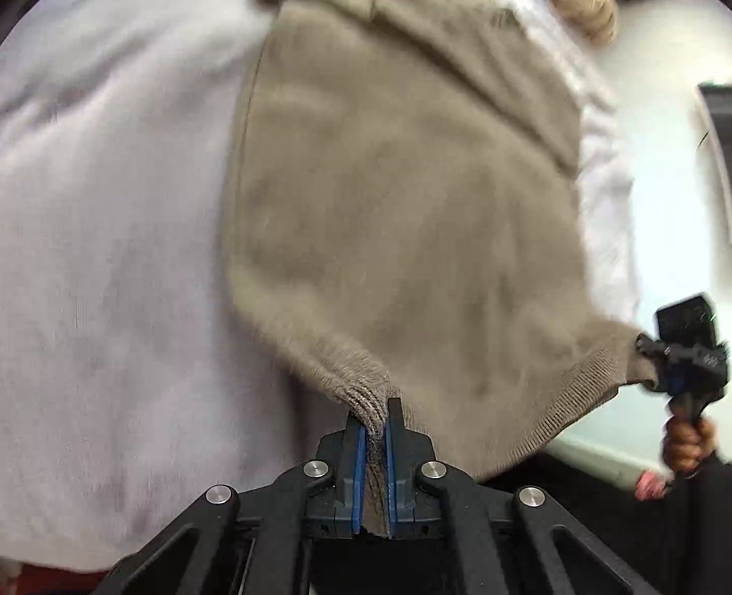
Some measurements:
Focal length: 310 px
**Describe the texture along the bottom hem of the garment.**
The hem has a ribbed knit texture with fine parallel ridges.

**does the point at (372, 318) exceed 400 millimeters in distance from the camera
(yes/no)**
No.

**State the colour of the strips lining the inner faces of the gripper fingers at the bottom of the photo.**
Blue

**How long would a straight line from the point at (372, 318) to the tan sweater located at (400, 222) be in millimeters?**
65

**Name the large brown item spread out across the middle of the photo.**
It is a knitted garment that looks like a sweater.

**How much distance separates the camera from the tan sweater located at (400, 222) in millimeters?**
197

